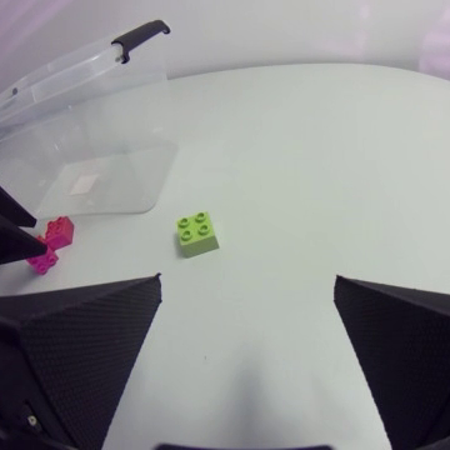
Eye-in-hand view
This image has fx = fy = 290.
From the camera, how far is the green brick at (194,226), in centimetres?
25.4 centimetres

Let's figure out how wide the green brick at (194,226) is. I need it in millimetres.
31 millimetres

